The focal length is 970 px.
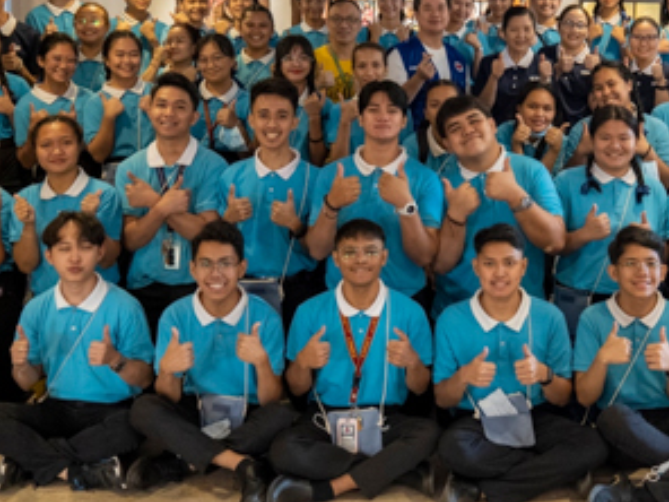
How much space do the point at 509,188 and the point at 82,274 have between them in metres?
1.60

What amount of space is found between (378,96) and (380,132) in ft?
0.47

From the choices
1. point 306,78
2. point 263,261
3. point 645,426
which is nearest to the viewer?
point 645,426

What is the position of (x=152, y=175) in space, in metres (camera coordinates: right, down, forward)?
(-0.73, -0.32, 4.11)

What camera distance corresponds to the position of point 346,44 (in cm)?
517

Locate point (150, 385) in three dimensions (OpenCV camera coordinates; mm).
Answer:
(-677, 493, 3881)

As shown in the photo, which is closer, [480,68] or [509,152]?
[509,152]

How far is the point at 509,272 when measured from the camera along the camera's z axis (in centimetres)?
337

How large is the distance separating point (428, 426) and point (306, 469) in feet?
1.48

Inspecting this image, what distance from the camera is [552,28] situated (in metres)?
5.99

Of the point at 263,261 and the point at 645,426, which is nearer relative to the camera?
the point at 645,426

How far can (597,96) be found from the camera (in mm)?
4222

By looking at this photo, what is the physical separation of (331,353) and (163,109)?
1.24 m

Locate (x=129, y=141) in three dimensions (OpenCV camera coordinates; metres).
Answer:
(-0.94, -0.52, 4.66)

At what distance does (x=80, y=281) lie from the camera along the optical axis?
3772 mm

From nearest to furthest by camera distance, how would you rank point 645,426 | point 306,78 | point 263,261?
point 645,426
point 263,261
point 306,78

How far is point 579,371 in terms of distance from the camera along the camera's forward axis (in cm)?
349

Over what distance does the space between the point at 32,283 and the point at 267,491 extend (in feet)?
4.38

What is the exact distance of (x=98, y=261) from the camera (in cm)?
390

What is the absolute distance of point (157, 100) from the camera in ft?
13.3

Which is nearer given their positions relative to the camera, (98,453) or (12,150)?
(98,453)

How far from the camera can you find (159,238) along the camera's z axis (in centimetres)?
413

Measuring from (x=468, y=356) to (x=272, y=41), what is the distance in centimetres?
278
